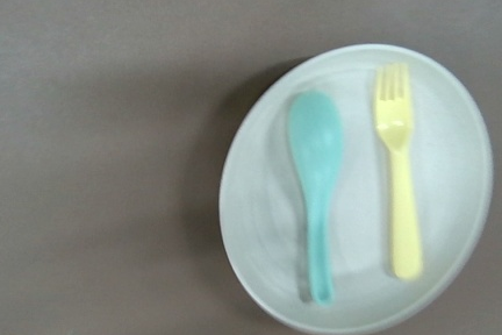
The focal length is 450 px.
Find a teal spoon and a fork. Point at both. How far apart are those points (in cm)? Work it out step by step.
Teal spoon: at (314, 122), depth ≈ 28.5 cm
Fork: at (394, 118), depth ≈ 30.7 cm
Difference across the image ≈ 5.7 cm
Depth difference = 30.7 − 28.5 = 2.2 cm
Total distance = √(difference across the image² + depth difference²) = √(5.7² + 2.2²) = 6.1 cm
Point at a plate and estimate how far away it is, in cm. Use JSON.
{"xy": [263, 213], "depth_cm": 30.4}
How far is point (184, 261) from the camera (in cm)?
29.8
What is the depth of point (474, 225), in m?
0.336
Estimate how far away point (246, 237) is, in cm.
30.1
